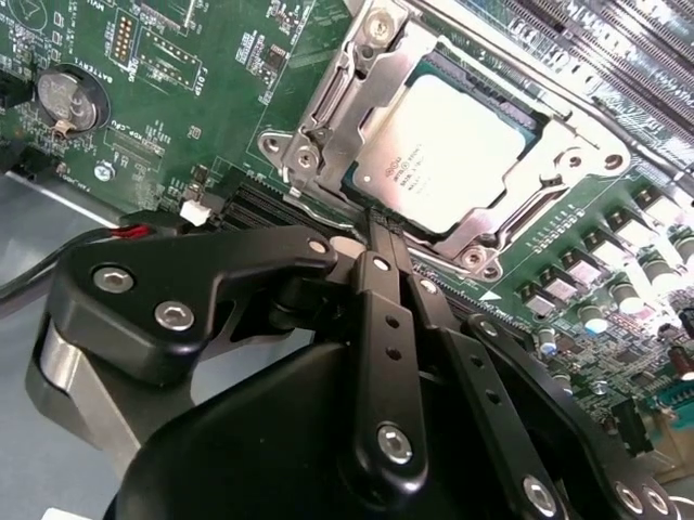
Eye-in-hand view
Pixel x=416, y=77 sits 121 mm from the camera.
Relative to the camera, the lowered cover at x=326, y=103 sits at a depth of 128 mm.
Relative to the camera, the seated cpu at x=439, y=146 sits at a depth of 129 mm.
